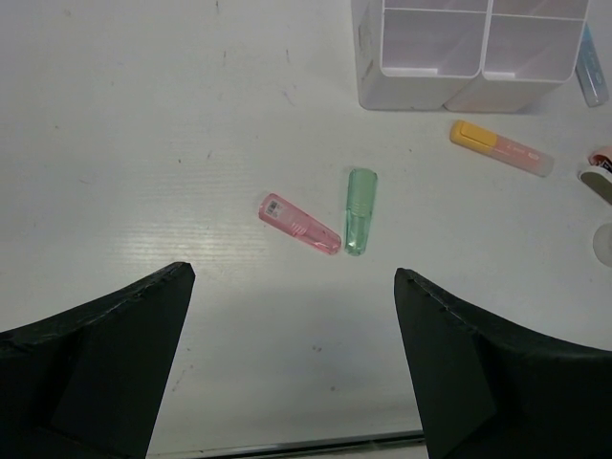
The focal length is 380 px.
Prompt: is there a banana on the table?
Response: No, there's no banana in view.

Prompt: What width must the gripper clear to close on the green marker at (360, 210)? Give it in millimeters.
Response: 25mm

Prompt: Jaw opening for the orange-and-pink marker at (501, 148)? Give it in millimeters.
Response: 23mm

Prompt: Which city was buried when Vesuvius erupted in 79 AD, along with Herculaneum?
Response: Pompeii was buried in that eruption.

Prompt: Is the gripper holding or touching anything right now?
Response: No, the jaws are open and not holding or touching anything.

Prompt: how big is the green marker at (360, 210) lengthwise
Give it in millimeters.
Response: 86mm

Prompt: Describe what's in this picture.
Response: Open black gripper jaws are over a scuffed white surface with several colorful marker-like tubes scattered on it and a white compartmented container near the top.

